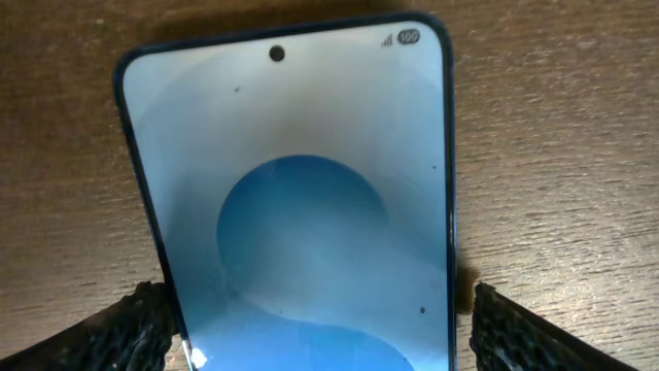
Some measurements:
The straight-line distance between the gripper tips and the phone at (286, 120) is 5.3 cm.
